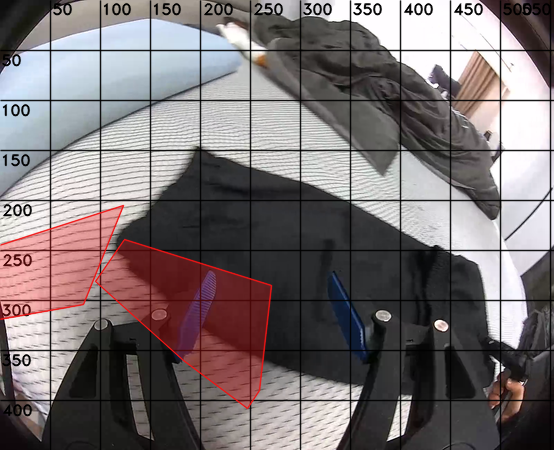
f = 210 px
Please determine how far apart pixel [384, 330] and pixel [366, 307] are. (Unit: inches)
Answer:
0.6 inches
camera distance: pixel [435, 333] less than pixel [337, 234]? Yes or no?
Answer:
yes
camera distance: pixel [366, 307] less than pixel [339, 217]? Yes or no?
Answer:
yes
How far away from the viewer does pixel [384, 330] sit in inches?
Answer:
2.5 inches
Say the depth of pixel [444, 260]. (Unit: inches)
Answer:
10.4 inches
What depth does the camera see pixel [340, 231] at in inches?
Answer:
10.5 inches
